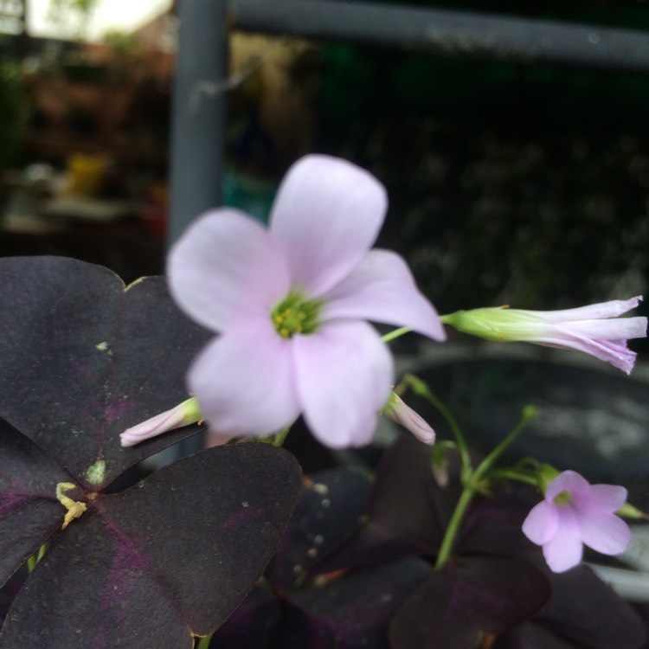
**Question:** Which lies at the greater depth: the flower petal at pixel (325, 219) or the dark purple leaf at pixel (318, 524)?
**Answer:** the dark purple leaf

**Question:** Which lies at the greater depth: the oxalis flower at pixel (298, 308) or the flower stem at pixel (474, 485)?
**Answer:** the flower stem

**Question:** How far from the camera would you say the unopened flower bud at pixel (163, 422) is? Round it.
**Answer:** roughly 13 cm

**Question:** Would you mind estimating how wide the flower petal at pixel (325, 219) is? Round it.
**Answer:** roughly 1 cm

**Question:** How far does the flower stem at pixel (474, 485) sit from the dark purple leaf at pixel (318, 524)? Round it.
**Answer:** roughly 3 cm

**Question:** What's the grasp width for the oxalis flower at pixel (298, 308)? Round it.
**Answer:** roughly 3 cm

